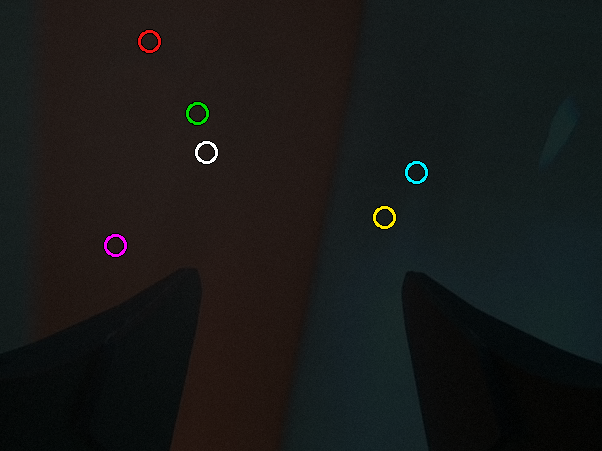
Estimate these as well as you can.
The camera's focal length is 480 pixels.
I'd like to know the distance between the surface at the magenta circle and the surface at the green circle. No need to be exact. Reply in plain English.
11 cm
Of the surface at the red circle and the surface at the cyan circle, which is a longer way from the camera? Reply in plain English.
The surface at the red circle, it's more distant.
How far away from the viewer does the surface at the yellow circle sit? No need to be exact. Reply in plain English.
I'd estimate 27 cm.
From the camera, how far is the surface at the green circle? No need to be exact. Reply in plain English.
It's about 30 cm away.
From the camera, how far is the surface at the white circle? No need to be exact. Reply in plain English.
It's 30 cm away.
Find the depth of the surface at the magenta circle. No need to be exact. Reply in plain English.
The depth is 34 cm.
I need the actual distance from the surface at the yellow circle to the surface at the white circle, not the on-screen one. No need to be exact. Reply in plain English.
approx 12 cm
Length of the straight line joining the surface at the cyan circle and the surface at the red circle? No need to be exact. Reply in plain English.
About 19 cm, straight-line.
